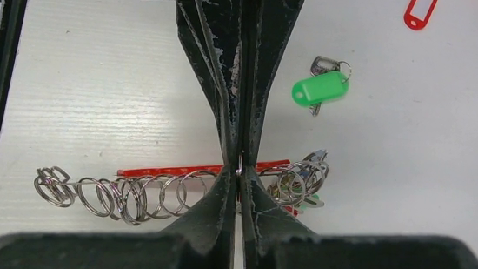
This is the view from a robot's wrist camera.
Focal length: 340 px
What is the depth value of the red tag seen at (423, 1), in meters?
~0.317 m

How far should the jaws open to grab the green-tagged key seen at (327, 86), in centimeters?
~2.2 cm

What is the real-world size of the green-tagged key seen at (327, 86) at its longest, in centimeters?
~4.6 cm

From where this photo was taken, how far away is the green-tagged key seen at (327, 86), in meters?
~0.271 m

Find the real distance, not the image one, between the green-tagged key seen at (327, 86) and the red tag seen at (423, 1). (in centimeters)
~14.3 cm

